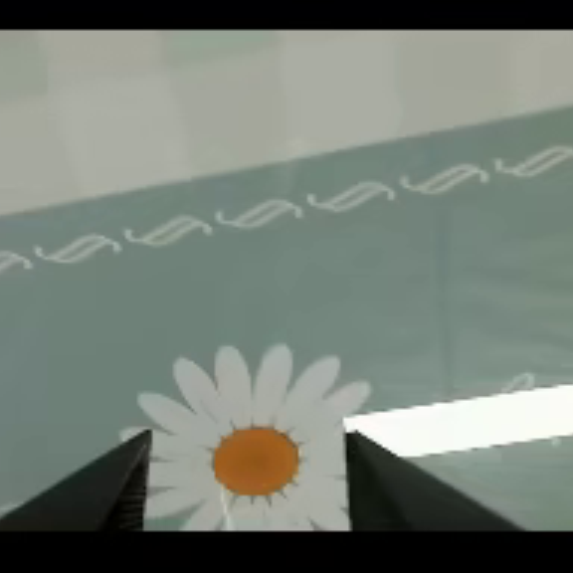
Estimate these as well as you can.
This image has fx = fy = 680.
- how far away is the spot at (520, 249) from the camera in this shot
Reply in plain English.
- The camera is 28.1 cm from the spot at (520, 249).
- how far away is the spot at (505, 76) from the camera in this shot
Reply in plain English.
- The camera is 25.7 cm from the spot at (505, 76).
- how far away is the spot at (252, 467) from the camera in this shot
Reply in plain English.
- The camera is 30.6 cm from the spot at (252, 467).
